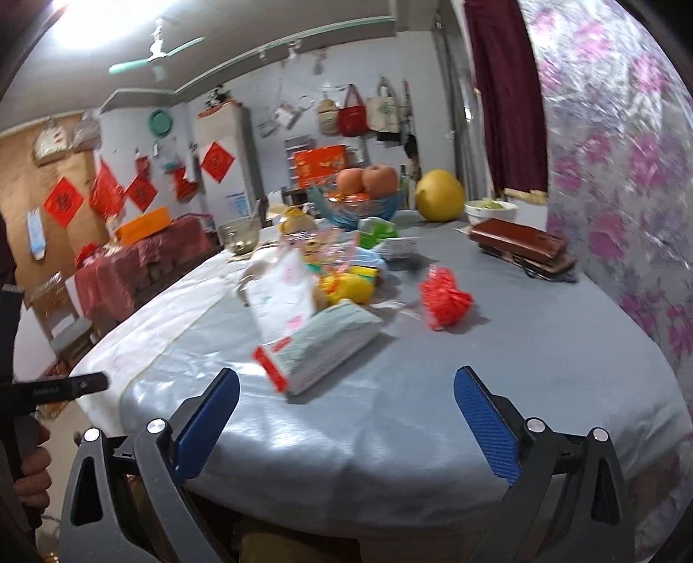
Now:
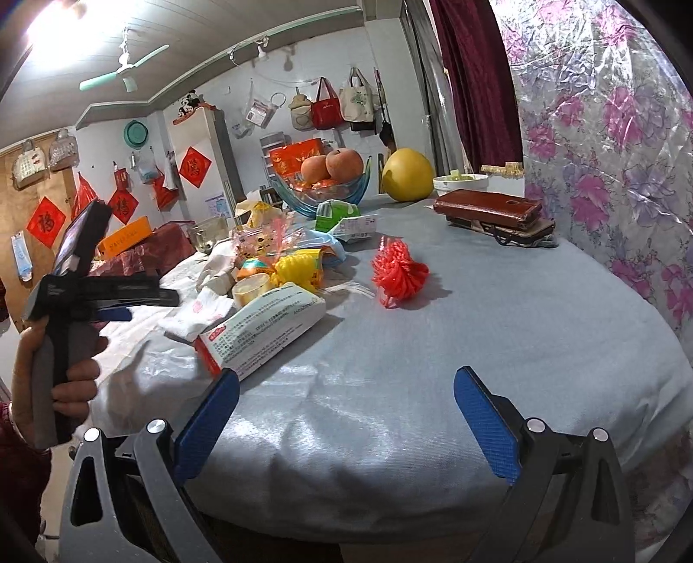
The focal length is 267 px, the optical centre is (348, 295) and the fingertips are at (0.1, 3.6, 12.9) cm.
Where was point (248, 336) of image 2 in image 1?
[314, 350]
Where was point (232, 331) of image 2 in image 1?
[298, 345]
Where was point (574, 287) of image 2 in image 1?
[591, 322]
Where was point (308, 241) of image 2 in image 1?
[354, 257]
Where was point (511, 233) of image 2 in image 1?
[539, 267]
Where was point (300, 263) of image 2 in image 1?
[358, 283]
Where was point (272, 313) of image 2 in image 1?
[336, 329]
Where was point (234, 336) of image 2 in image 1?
[301, 349]
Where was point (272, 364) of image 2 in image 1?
[332, 377]
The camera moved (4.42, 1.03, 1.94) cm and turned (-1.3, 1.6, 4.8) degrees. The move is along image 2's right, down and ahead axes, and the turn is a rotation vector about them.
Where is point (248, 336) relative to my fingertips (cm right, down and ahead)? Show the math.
Match in image 1: (314, 350)
Lens distortion: small
Corrected for the turn = (314, 350) rotated by (1.3, -1.6, -4.8) degrees = (311, 347)
Disparity in x = 311 − 248 = 63 px
Pixels from centre = 311 − 348 = -37 px
Depth = (focal length × move right − pixels from centre × move ahead) ÷ disparity = (267 × 4.42 − (-37) × 1.94) ÷ 63 = (1180.14 − (-71.78)) ÷ 63 = 1251.92 ÷ 63 = 19.9 cm
Right of the camera ≈ -7.8 cm
Down from the camera ≈ 3.3 cm
From the fingertips = (right, down, depth) − fingertips = (-7.8, 3.3, 19.9) − (0.1, 3.6, 12.9) = (-7.9, -0.3, 7.0) cm
Is that point where the fingertips would close? no
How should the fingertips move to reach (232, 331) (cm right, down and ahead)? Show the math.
Match in image 1: (298, 345)
Lens distortion: too large to triangulate
Depth by eye ≈ 18.7 cm
Right of the camera ≈ -8.8 cm
Down from the camera ≈ 2.8 cm
From the fingertips = (right, down, depth) − fingertips = (-8.8, 2.8, 18.7) − (0.1, 3.6, 12.9) = (-8.9, -0.8, 5.8) cm
Is that point where the fingertips would close? no
